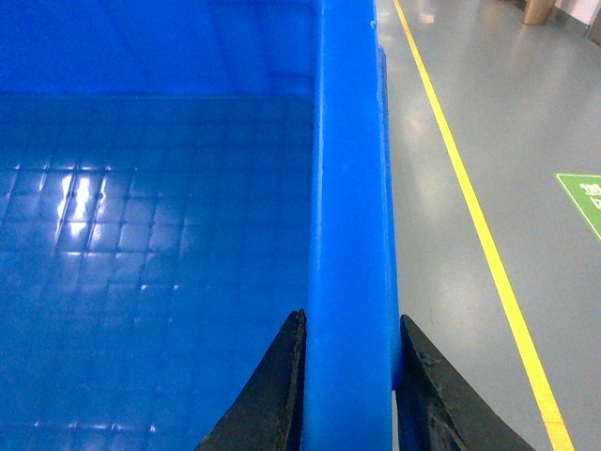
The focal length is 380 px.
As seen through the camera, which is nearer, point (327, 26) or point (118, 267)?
point (327, 26)

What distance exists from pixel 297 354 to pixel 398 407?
0.087 feet

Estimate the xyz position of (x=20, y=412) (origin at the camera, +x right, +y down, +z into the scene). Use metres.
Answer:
(-0.161, 0.101, 0.209)

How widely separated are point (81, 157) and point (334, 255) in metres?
0.265

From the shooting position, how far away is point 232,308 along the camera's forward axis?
225 millimetres

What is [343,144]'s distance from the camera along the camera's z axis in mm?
86

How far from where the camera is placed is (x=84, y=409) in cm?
21.0

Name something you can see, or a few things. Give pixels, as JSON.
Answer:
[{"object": "green floor marking", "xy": [581, 198]}]

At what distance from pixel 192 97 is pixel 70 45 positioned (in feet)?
0.268

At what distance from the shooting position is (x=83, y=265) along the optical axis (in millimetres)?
242

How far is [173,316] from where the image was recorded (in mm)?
227

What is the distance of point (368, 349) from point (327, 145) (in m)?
0.046

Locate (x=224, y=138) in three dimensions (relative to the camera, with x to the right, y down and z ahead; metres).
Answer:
(-0.059, -0.068, 0.270)

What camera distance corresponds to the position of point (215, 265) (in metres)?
0.237

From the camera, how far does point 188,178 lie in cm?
26.2

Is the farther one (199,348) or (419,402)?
(199,348)

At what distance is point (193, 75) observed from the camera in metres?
0.266

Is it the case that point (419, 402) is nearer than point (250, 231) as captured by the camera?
Yes
